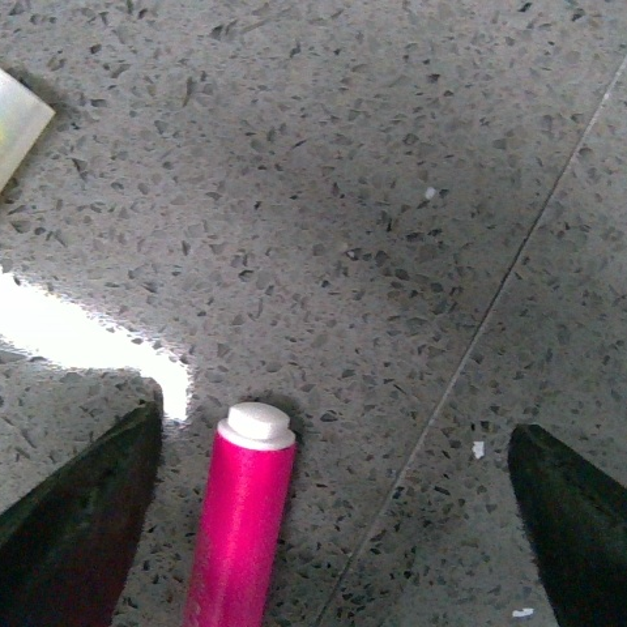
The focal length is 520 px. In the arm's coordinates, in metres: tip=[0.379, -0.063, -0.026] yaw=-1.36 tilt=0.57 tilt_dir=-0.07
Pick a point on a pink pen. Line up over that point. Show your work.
Pink pen: at (242, 524)
Where the gripper would land: (325, 430)
Error right in the picture ≈ -0.017 m
Error up in the picture ≈ -0.015 m
Picture right, in the arm's axes = (cos(yaw), sin(yaw)) = (cos(-1.36), sin(-1.36)) = (0.209, -0.978)
Picture up, in the arm's axes = (-sin(yaw), cos(yaw)) = (0.978, 0.209)
Move = error right × picture right + error up × picture up = -0.017 × (0.209, -0.978) + (-0.015) × (0.978, 0.209) = (-0.018, 0.013) m
Goal = tip + move = (0.379, -0.063) + (-0.018, 0.013) = (0.361, -0.050) m
Length of the move = √((-0.018)² + 0.013²) = 0.022 m
Lined up already (within 0.02 m)? 0.022 ≥ 0.02, so no
